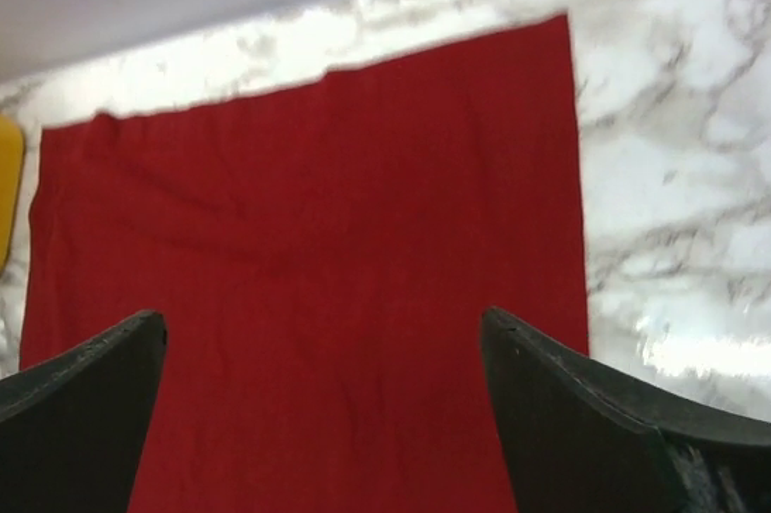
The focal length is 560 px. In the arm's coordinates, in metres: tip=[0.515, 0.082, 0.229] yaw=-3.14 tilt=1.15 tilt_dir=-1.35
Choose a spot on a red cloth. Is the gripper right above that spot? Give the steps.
Red cloth: pixel (324, 233)
Where the gripper would land: (487, 353)
Error right in the picture ≈ -0.109 m
Error up in the picture ≈ 0.088 m
Picture right, in the arm's axes = (cos(yaw), sin(yaw)) = (cos(-3.14), sin(-3.14)) = (-1.000, -0.002)
Picture up, in the arm's axes = (-sin(yaw), cos(yaw)) = (0.002, -1.000)
Move = error right × picture right + error up × picture up = -0.109 × (-1.000, -0.002) + 0.088 × (0.002, -1.000) = (0.109, -0.088) m
Goal = tip + move = (0.515, 0.082) + (0.109, -0.088) = (0.624, -0.006) m
Length of the move = √(0.109² + (-0.088)²) = 0.140 m
Lined up (within 0.02 m)? 0.140 ≥ 0.02, so no
